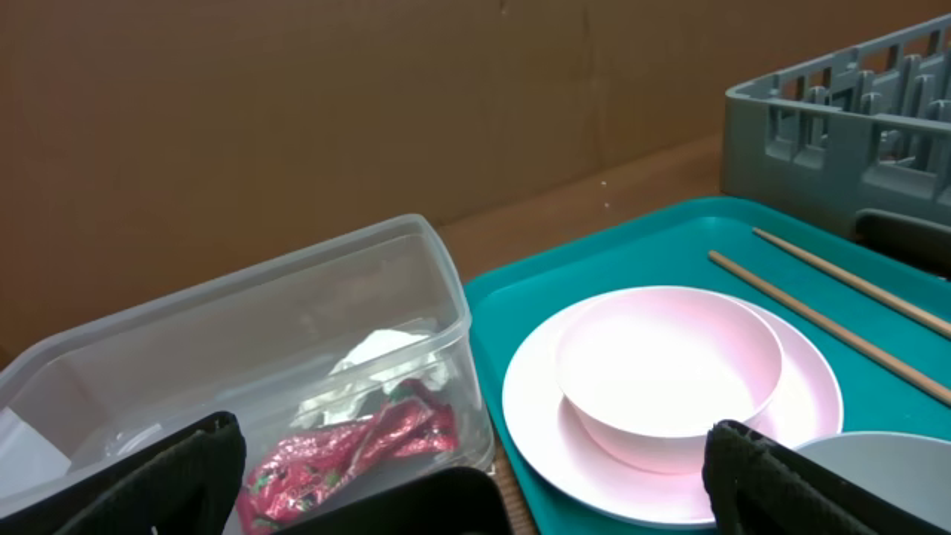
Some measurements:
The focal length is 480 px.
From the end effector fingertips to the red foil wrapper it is 23.3 centimeters.
